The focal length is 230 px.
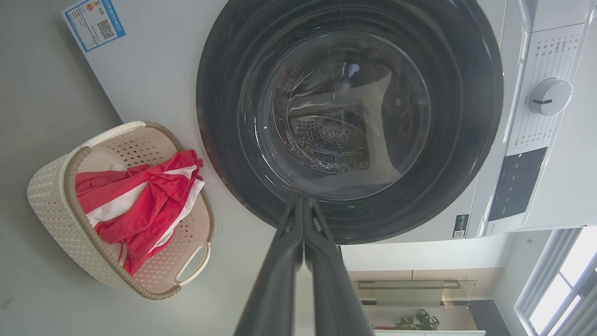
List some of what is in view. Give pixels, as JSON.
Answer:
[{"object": "steel drum", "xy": [326, 139]}, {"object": "control dial", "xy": [551, 96]}, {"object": "dark display panel", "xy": [515, 184]}]

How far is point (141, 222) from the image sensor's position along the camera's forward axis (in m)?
0.296
